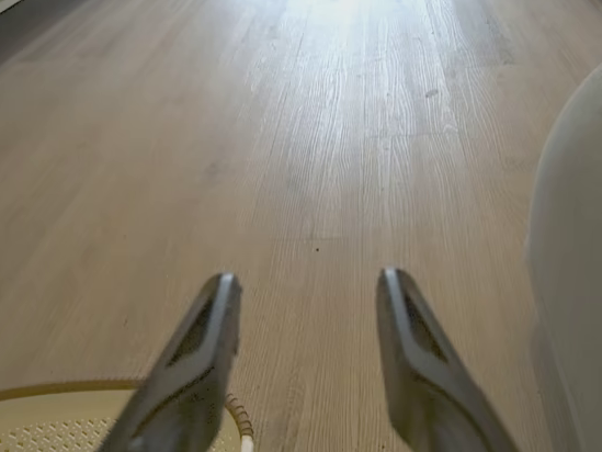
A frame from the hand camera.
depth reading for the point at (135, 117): 1.268 m
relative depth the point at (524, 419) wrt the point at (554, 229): 0.087 m
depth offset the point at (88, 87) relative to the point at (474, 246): 0.692 m
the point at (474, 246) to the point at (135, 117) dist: 0.855 m
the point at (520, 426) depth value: 0.565 m
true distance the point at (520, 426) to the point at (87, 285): 0.625 m
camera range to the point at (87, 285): 0.833 m
